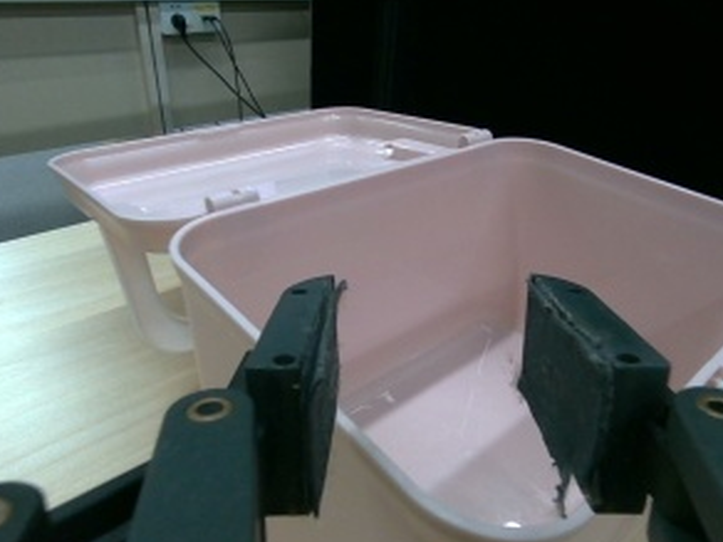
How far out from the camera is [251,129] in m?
0.37

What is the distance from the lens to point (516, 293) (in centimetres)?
34.5

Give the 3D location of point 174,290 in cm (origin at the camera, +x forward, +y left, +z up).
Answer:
(37.5, 12.7, -1.4)

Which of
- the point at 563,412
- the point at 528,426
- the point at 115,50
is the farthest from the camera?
the point at 115,50

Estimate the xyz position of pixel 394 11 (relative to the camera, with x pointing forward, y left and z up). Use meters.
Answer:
(1.284, -0.081, 0.620)

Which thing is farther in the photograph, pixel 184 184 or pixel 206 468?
pixel 184 184

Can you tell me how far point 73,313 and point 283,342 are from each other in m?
0.32

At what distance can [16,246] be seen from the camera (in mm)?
414

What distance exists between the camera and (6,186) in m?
1.88

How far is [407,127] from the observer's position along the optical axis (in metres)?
0.36

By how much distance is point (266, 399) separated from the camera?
0.237 feet

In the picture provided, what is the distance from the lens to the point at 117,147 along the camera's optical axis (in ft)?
1.05

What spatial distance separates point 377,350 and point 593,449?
221 mm

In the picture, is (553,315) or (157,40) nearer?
(553,315)

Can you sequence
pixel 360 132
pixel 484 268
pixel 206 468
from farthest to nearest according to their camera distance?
pixel 360 132
pixel 484 268
pixel 206 468

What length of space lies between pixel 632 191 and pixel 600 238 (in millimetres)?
31

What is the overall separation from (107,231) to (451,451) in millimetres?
194

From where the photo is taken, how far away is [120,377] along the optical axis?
30.4 cm

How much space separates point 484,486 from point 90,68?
1.48 m

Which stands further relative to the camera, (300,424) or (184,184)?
(184,184)

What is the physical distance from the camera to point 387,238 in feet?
0.86

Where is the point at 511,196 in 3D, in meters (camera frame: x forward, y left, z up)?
(0.306, -0.087, 0.043)

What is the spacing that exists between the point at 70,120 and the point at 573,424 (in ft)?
5.18
